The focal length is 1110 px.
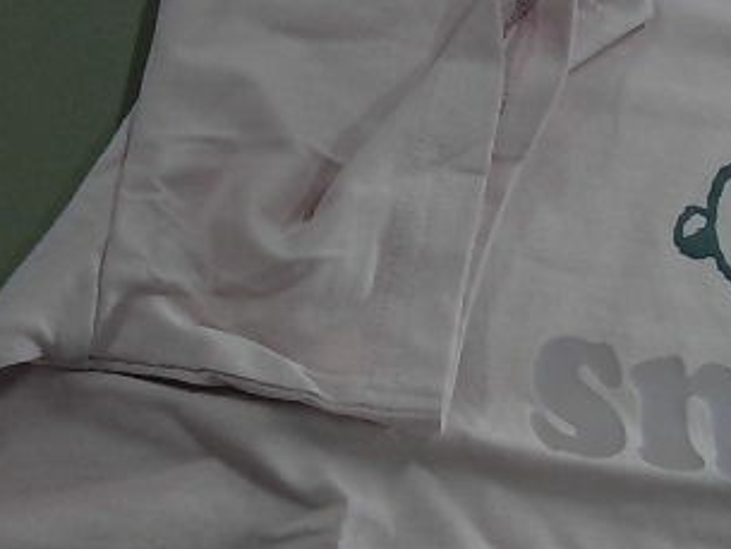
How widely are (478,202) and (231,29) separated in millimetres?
78

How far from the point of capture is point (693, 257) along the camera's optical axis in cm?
30.4

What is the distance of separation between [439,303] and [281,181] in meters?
0.05

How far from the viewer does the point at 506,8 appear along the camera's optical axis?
31.6cm

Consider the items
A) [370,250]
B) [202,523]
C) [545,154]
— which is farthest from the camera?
[545,154]

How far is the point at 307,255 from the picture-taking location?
0.891ft

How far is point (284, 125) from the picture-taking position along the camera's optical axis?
0.28 meters

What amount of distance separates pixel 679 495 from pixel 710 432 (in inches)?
0.78

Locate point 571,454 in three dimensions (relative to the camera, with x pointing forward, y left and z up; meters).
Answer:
(0.274, -0.051, -0.045)

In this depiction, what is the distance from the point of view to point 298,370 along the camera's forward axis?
0.852 ft

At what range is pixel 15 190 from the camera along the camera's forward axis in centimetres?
26.8

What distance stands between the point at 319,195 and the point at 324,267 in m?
0.02

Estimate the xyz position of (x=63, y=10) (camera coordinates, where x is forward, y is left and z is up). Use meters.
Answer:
(0.287, 0.076, 0.066)

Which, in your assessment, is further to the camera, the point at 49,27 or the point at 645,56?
the point at 645,56

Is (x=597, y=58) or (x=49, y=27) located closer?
(x=49, y=27)

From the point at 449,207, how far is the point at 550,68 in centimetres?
5.7

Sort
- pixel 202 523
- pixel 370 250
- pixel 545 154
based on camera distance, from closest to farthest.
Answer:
pixel 202 523, pixel 370 250, pixel 545 154

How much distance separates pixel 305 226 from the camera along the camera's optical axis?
275 millimetres

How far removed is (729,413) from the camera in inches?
11.42

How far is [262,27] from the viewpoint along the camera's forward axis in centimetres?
29.4

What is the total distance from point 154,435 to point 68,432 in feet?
0.06

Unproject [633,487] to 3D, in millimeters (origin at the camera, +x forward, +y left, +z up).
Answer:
(276, -67, -54)
